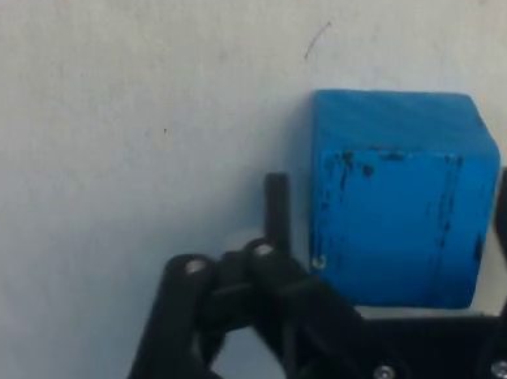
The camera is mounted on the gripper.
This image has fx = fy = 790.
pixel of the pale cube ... Not visible
blue cube in view ... Yep
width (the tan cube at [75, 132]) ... No tan cube visible
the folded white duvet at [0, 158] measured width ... Not in frame
